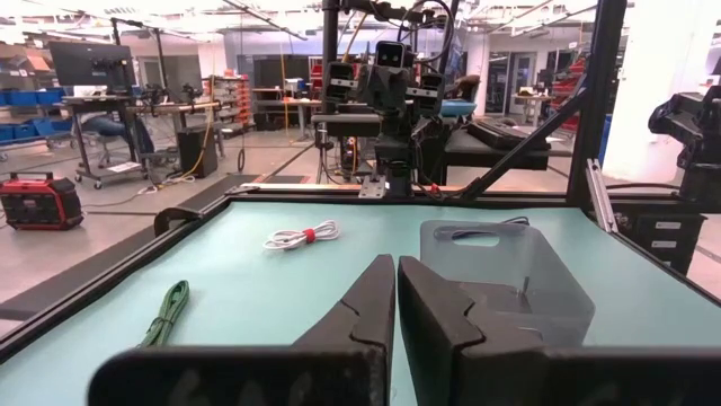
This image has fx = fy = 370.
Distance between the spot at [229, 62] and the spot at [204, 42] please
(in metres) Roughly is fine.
0.4 m
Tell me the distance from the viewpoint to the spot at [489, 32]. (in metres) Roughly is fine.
4.2 m
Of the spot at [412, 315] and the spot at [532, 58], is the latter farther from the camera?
yep
